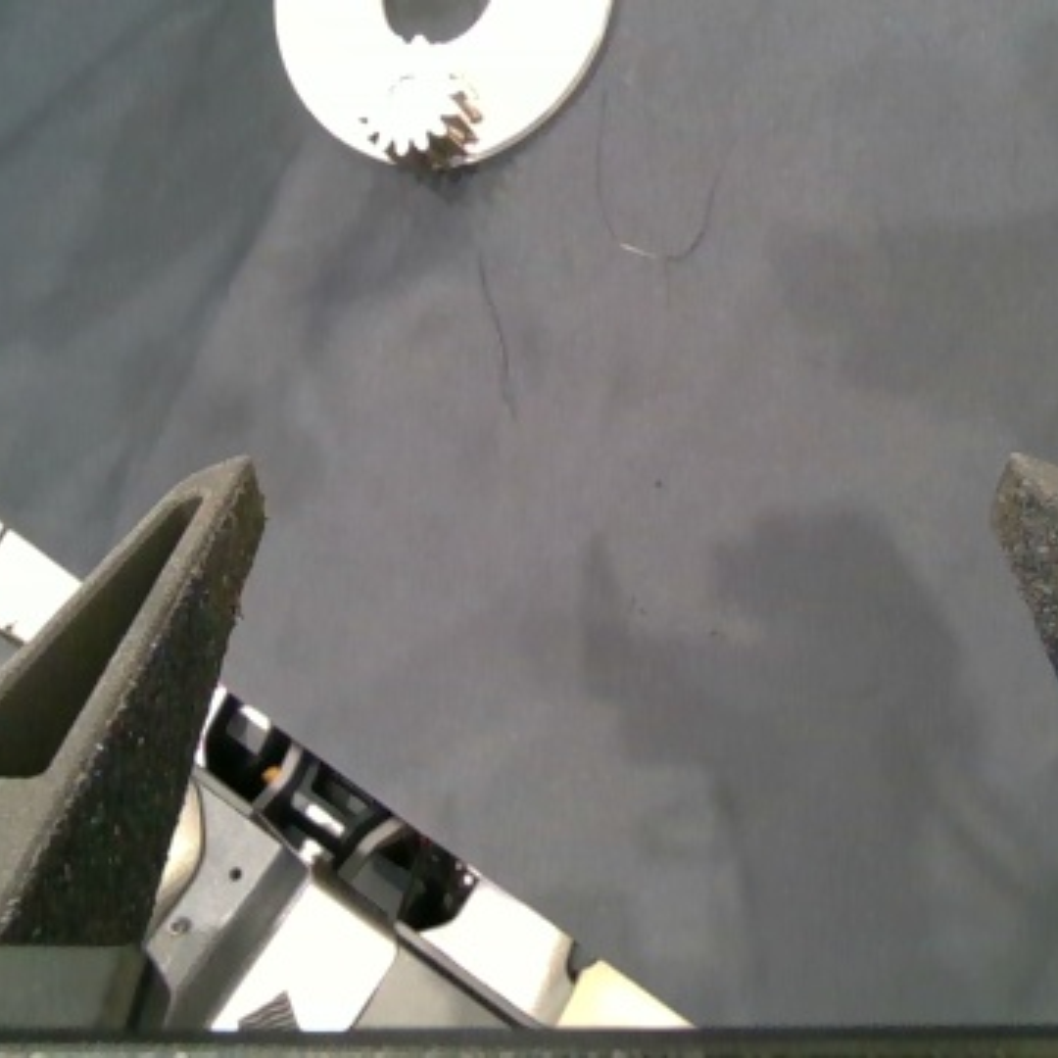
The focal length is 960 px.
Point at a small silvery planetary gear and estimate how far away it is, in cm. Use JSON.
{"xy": [418, 127], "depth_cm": 35.2}
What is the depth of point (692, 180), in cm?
34.7
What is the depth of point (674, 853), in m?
0.354
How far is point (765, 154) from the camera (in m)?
0.340
